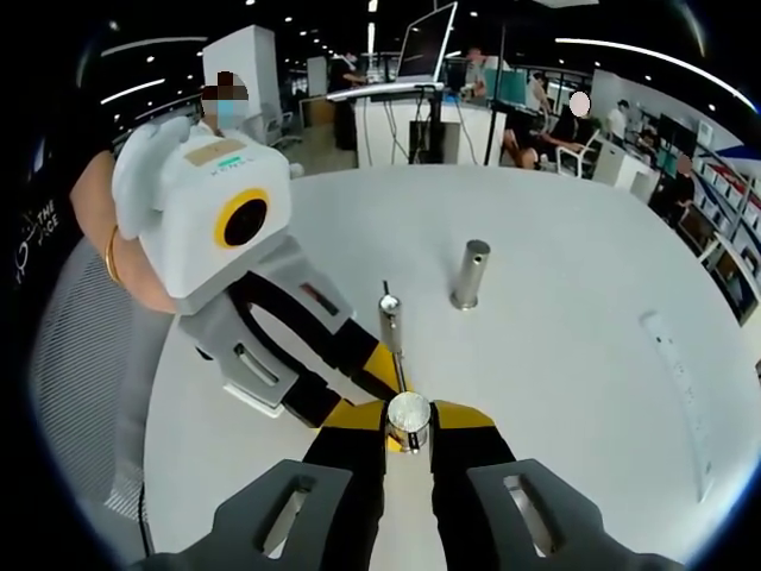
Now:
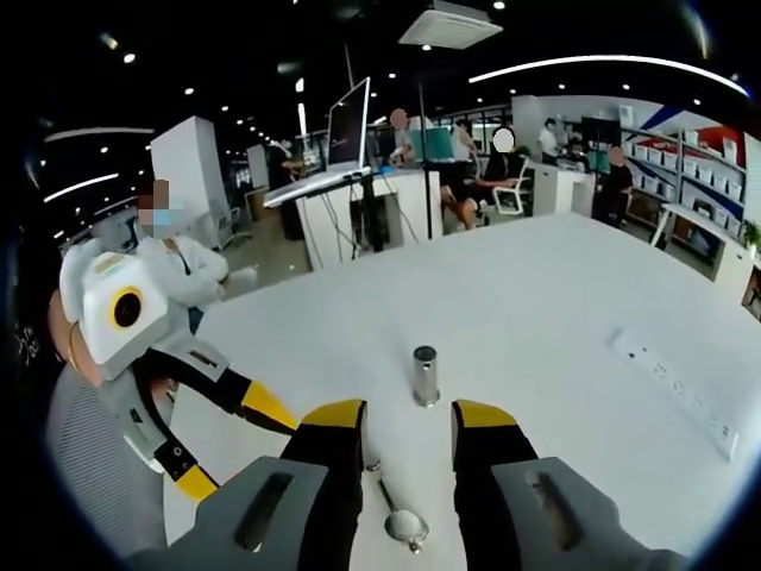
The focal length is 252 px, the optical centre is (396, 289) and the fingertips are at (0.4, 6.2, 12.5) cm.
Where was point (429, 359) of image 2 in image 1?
[481, 252]
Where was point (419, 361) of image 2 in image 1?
[470, 253]
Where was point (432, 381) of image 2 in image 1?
[476, 281]
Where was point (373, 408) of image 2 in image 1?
[406, 304]
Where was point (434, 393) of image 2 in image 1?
[473, 297]
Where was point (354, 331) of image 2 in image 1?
[401, 224]
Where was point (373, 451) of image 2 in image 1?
[396, 344]
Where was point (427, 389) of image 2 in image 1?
[468, 290]
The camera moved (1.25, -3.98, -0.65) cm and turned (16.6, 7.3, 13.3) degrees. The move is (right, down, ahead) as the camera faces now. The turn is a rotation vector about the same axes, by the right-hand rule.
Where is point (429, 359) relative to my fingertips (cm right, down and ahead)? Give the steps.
Same point in image 1: (481, 252)
Lens distortion: too large to triangulate
Depth ≈ 19.3 cm
Right of the camera ≈ 2.6 cm
Down from the camera ≈ 5.5 cm
From the fingertips = (right, down, depth) − fingertips = (2.6, 5.5, 19.3) − (0.4, 6.2, 12.5) = (2.2, -0.7, 6.8) cm
Between the fingers? no
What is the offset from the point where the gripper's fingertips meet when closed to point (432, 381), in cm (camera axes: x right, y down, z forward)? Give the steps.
Same point in image 1: (476, 281)
Lens distortion: too large to triangulate
Depth ≈ 20.6 cm
Right of the camera ≈ 3.1 cm
Down from the camera ≈ 7.9 cm
From the fingertips = (right, down, depth) − fingertips = (3.1, 7.9, 20.6) − (0.4, 6.2, 12.5) = (2.7, 1.7, 8.1) cm
Between the fingers? no
